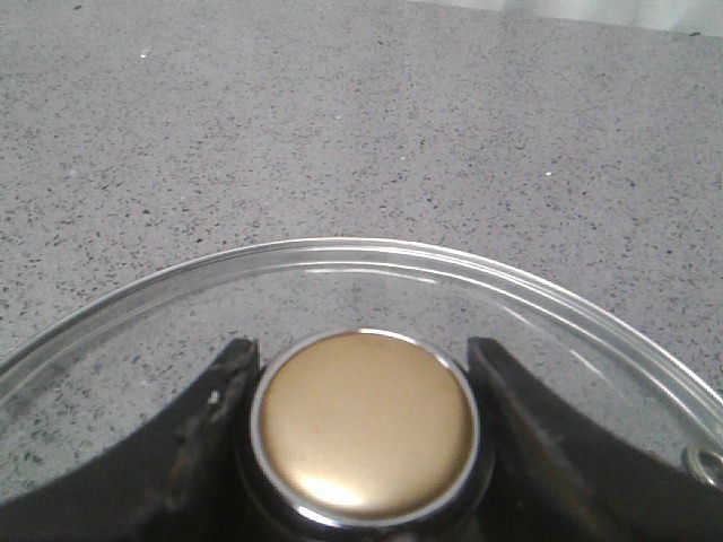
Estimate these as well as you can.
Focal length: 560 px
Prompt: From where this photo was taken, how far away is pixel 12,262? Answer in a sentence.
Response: Measured from the camera, pixel 12,262 is 22.8 centimeters away.

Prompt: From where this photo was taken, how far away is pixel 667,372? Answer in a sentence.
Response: Measured from the camera, pixel 667,372 is 19.5 centimeters away.

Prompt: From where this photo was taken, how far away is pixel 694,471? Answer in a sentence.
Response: Measured from the camera, pixel 694,471 is 17.3 centimeters away.

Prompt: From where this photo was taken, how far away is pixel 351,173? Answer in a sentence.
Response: Measured from the camera, pixel 351,173 is 28.0 centimeters away.

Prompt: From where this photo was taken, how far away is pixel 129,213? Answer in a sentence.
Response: Measured from the camera, pixel 129,213 is 25.1 centimeters away.

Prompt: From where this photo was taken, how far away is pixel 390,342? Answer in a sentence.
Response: Measured from the camera, pixel 390,342 is 12.3 centimeters away.

